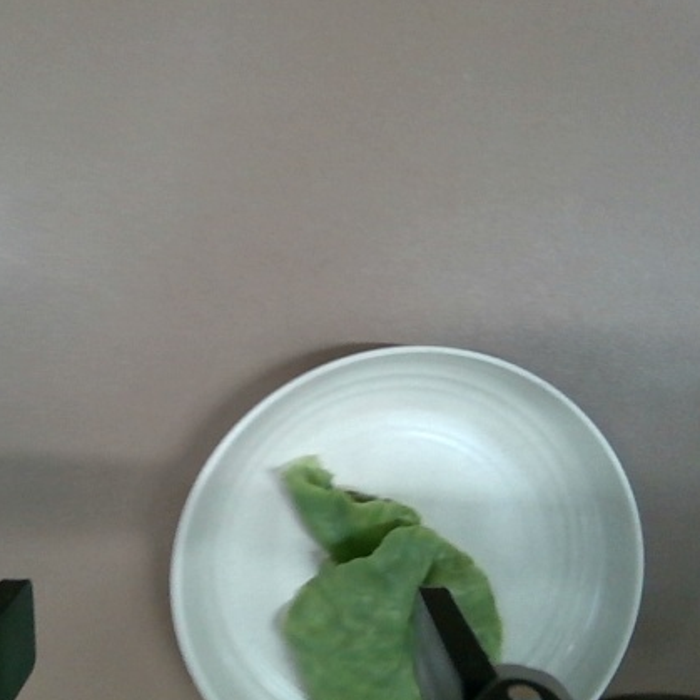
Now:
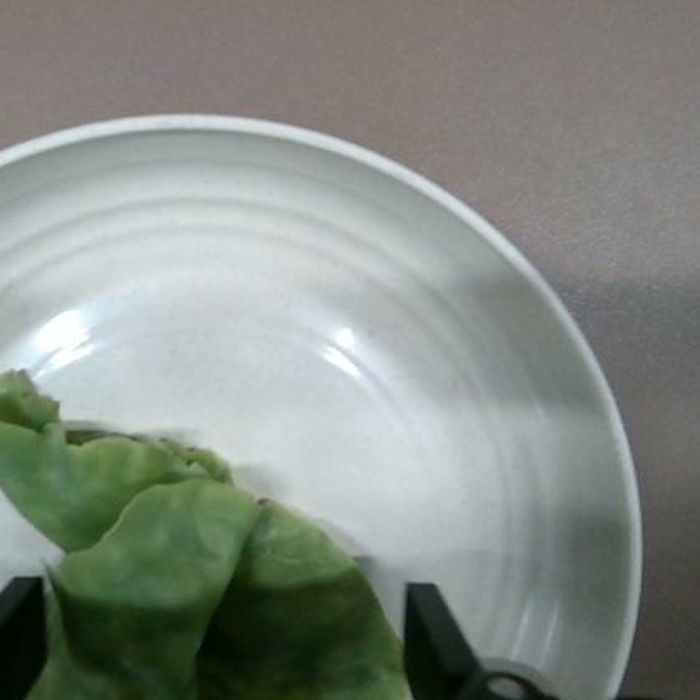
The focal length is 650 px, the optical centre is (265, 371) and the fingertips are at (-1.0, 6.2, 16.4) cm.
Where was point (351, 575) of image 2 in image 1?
[481, 577]
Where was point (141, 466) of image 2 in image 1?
[387, 516]
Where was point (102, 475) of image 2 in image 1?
[367, 518]
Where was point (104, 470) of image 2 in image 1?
[369, 516]
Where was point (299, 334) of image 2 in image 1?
[459, 442]
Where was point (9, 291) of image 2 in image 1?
[313, 414]
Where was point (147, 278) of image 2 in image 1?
[387, 411]
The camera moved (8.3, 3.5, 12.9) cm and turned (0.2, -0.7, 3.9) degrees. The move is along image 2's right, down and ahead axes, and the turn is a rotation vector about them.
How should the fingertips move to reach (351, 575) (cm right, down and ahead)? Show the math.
Same point in image 1: (481, 577)
Lens distortion: small
Without the rotation = (481, 577) rotated by (-0.2, 0.7, -3.9) degrees = (504, 565)
Shift in x = 504 - 351 = 153 px
Pixels from centre = 504 - 265 = 239 px
Depth = (focal length * move right - pixels from centre * move ahead) / shift = (650 * 8.3 - 239 * 12.9) / 153 = (5395 - 3083.1) / 153 = 2311.9 / 153 = 15.1 cm
Right of the camera = (x - centre x) * depth / focal length = (351 - 265) * 15.1 / 650 = 2.0 cm
Down from the camera = (y - centre y) * depth / focal length = (575 - 371) * 15.1 / 650 = 4.7 cm
Offset = (right, down, depth) - fingertips = (2.0, 4.7, 15.1) - (-1.0, 6.2, 16.4) = (3.0, -1.5, -1.3) cm
If I closed now, would that point be between the fingertips? maybe
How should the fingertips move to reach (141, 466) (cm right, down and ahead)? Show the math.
Same point in image 1: (387, 516)
Lens distortion: small
Without the rotation = (387, 516) rotated by (-0.2, 0.7, -3.9) degrees = (405, 510)
Shift in x = 405 - 141 = 264 px
Pixels from centre = 405 - 265 = 140 px
Depth = (focal length * move right - pixels from centre * move ahead) / shift = (650 * 8.3 - 140 * 12.9) / 264 = (5395 - 1806) / 264 = 3589 / 264 = 13.6 cm
Right of the camera = (x - centre x) * depth / focal length = (141 - 265) * 13.6 / 650 = -2.6 cm
Down from the camera = (y - centre y) * depth / focal length = (466 - 371) * 13.6 / 650 = 2.0 cm
Offset = (right, down, depth) - fingertips = (-2.6, 2.0, 13.6) - (-1.0, 6.2, 16.4) = (-1.6, -4.2, -2.8) cm
If I closed now, would that point be between the fingertips? no
